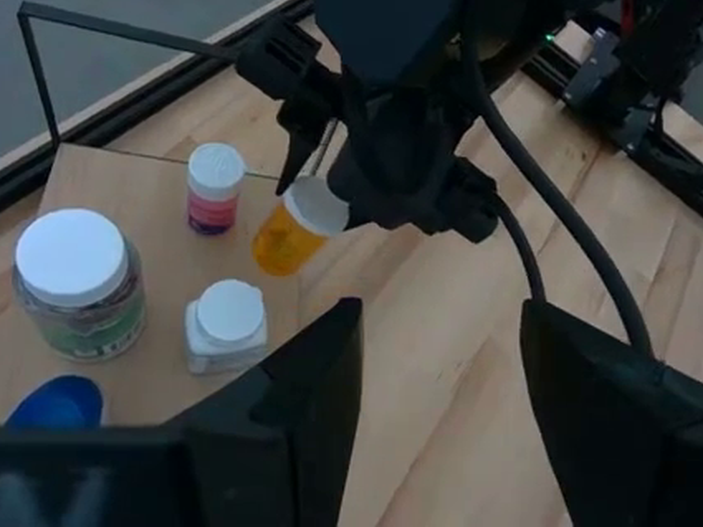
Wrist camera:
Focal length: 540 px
1. Let's figure out how wide the pink-labelled bottle is. Report lengths in cm.
Around 3.4 centimetres across.
2. What's the distance from my viewpoint to the white cap @ (70, 256)? Report lengths in cm.
That's 27.5 centimetres.
